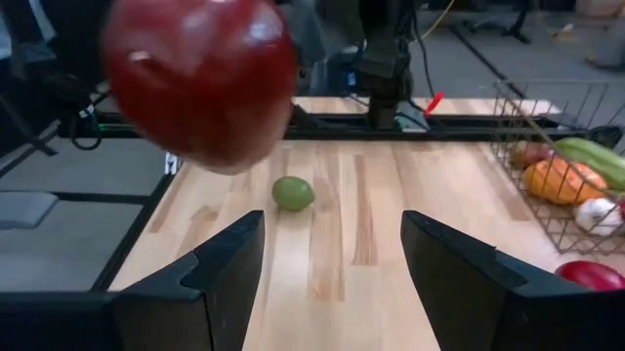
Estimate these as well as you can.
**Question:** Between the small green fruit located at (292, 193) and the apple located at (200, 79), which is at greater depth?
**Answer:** the small green fruit

